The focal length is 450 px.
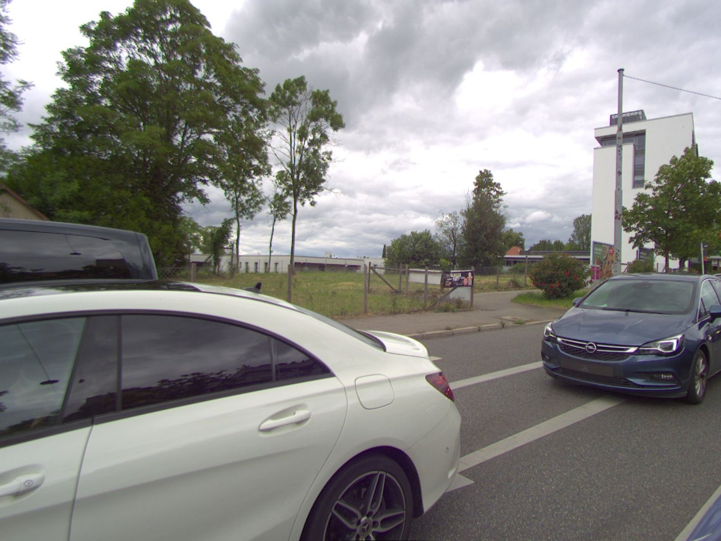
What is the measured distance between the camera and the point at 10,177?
67.4 feet

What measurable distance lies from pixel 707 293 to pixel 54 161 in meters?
25.7

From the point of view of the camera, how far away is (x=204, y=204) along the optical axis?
24.4 m

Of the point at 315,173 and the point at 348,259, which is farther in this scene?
the point at 348,259

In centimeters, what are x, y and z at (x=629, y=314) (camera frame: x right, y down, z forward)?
(331, 52, 534)

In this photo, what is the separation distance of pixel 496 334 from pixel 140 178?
2059cm

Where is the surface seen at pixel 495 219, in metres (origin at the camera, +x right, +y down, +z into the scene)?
(18.18, -6.53, 58.85)

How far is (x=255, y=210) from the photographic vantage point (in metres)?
39.6

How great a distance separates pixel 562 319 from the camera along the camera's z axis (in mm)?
5660

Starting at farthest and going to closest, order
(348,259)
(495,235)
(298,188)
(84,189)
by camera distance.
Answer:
(348,259) → (495,235) → (298,188) → (84,189)

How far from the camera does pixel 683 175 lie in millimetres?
24400

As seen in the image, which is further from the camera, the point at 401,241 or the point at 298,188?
the point at 401,241

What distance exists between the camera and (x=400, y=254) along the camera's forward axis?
181 feet

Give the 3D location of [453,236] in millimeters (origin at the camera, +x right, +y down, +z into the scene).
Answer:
(12442, -4294, 59044)

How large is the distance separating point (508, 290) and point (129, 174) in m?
20.3

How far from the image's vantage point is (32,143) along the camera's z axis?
71.7 feet

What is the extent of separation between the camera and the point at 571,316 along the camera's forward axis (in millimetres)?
5654

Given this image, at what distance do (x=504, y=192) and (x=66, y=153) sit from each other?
2241 inches

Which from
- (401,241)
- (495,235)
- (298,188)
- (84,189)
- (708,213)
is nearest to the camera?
(84,189)

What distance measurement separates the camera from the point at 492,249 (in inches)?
2319

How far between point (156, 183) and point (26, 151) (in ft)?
21.6

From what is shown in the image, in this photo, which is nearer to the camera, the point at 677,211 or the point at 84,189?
the point at 84,189

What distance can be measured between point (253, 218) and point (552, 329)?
3651 cm
